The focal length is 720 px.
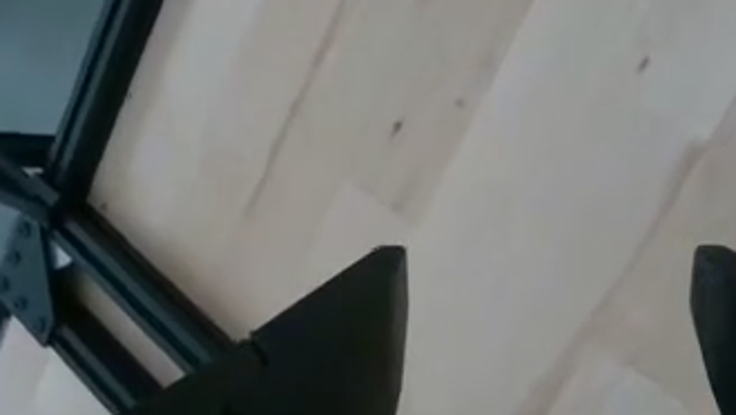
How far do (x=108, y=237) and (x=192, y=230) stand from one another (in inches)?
2.26

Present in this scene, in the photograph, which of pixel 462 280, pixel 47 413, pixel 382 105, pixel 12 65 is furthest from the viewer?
pixel 12 65

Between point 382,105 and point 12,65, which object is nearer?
point 382,105

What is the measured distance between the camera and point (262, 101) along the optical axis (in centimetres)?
39.1

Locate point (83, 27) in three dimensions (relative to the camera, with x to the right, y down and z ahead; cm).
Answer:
(-69.2, -44.8, 189.2)

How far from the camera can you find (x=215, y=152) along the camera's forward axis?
41.2 centimetres

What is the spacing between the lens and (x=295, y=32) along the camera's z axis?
37.6 cm

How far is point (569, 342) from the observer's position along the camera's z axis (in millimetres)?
297

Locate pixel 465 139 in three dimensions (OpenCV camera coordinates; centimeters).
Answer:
(4.4, -3.1, 32.1)

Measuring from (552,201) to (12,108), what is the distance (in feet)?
6.73

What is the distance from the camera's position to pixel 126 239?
45.3 cm

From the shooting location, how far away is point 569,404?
299 millimetres

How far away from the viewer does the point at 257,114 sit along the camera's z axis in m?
0.39

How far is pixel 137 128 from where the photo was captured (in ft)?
1.47

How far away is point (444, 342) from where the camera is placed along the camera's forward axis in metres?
0.33

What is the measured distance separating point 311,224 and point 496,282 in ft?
0.35

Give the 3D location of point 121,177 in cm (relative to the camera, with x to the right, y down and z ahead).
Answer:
(-14.3, -1.9, 45.6)

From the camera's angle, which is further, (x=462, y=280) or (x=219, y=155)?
(x=219, y=155)

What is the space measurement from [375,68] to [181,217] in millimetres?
151

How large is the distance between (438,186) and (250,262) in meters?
0.12

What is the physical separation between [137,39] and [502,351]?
0.28 m

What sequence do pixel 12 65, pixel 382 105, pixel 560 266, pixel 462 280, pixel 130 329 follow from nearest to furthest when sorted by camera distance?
pixel 560 266, pixel 462 280, pixel 382 105, pixel 130 329, pixel 12 65
